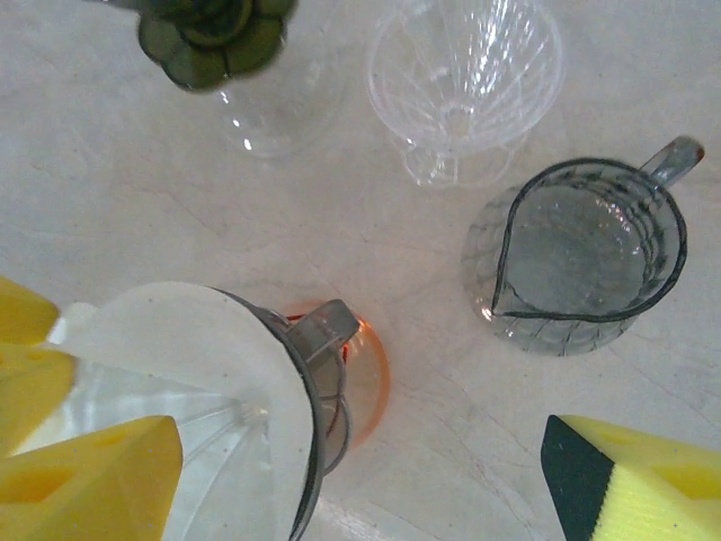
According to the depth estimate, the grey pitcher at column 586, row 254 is 28.3 centimetres from the camera.
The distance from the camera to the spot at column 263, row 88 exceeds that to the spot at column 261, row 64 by 11.1 centimetres.
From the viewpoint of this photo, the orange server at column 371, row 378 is 30.1 centimetres away.
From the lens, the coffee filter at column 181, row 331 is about 14.6 centimetres away.
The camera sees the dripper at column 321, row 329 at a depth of 15.6 centimetres.
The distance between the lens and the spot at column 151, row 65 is 37.6 centimetres.
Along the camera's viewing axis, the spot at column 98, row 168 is 37.0 centimetres out.
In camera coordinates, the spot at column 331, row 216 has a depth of 32.4 centimetres.
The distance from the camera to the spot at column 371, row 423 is 29.6 centimetres.
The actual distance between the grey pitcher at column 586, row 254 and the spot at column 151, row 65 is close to 37.4 centimetres.
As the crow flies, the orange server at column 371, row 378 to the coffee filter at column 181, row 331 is 17.7 centimetres.
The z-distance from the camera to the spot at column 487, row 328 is 29.2 centimetres.
